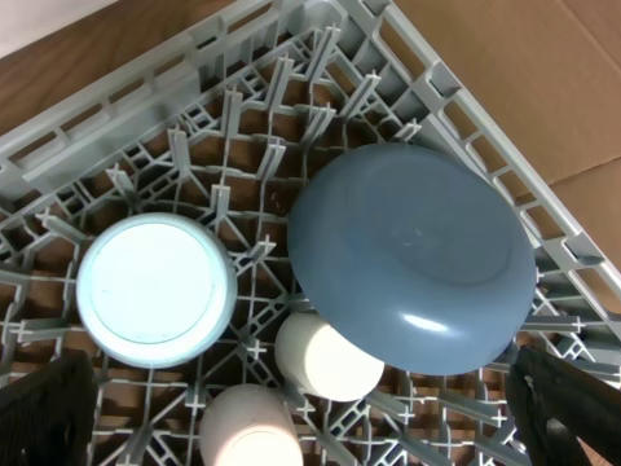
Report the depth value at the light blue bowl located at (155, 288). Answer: The depth is 10.9 inches.
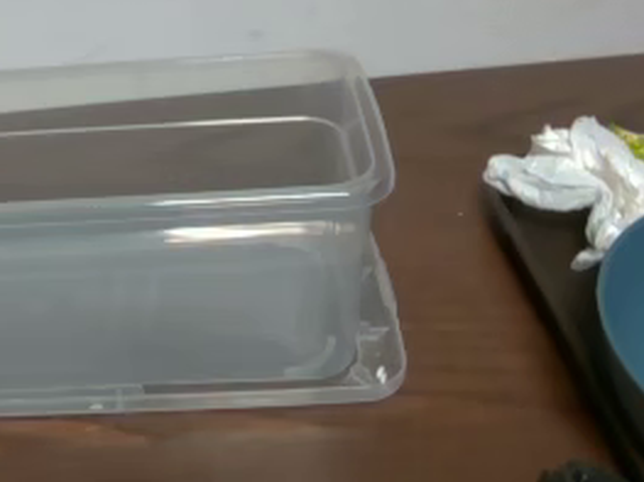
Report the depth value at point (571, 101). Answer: The depth is 22.8 inches.
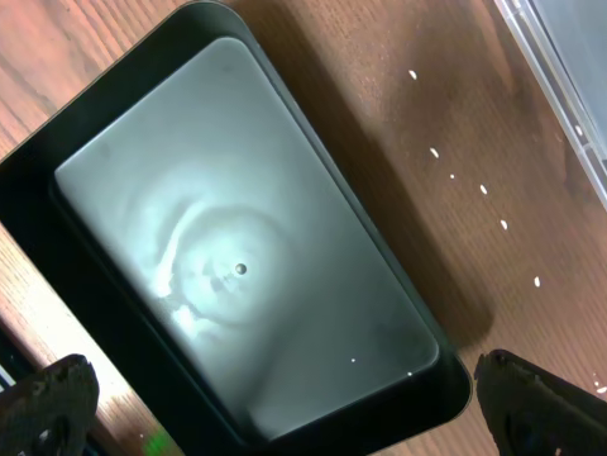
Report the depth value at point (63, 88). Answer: The depth is 10.1 inches.
